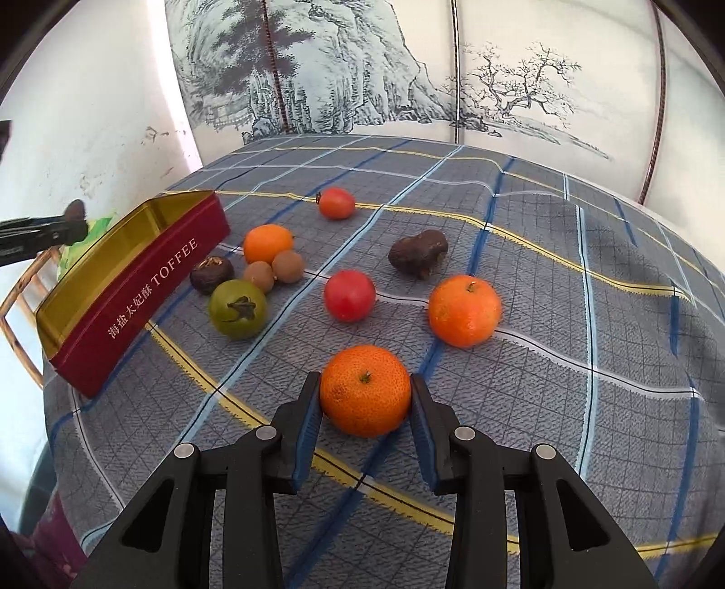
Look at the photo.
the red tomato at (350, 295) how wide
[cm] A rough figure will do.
3 cm.

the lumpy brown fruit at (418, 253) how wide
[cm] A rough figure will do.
4 cm.

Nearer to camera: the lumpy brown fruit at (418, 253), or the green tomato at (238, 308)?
The green tomato.

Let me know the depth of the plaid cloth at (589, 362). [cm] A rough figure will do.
13 cm.

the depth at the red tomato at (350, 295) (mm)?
157 mm.

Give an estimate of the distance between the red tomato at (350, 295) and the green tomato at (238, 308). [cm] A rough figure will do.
7 cm.

